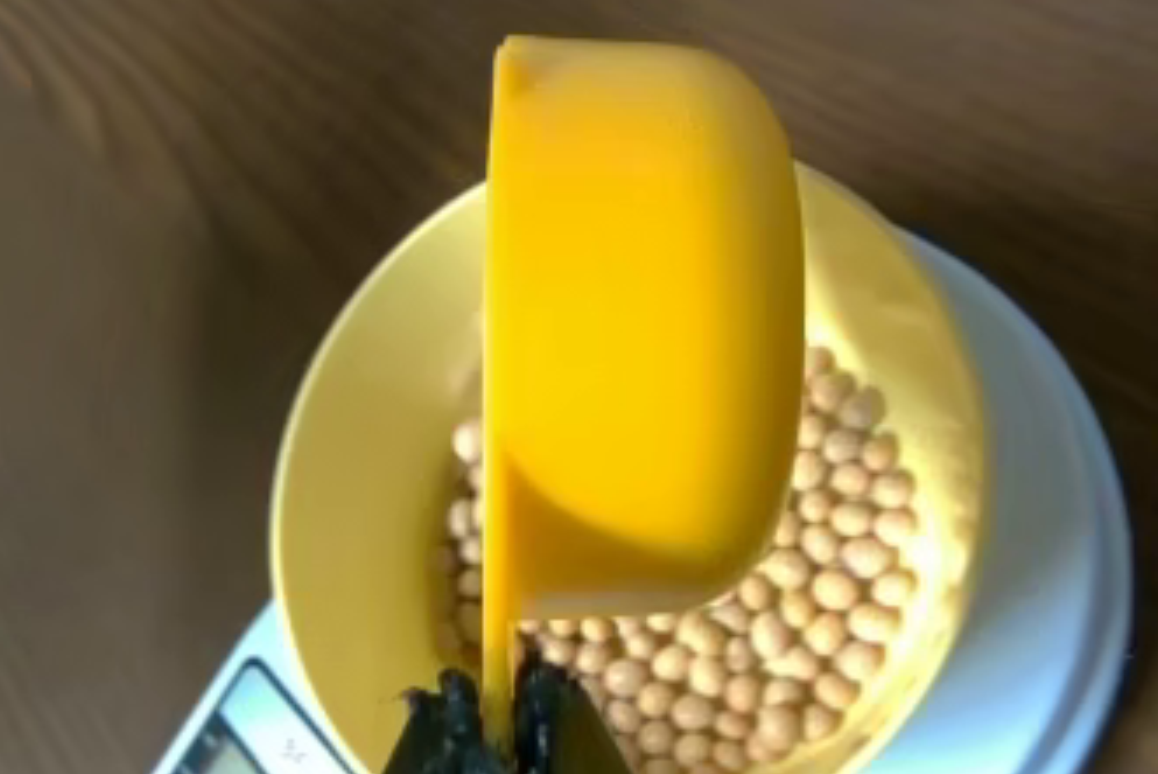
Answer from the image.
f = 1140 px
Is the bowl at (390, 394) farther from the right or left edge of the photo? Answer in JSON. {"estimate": "right"}
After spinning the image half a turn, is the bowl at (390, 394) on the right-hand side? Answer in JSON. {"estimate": "yes"}
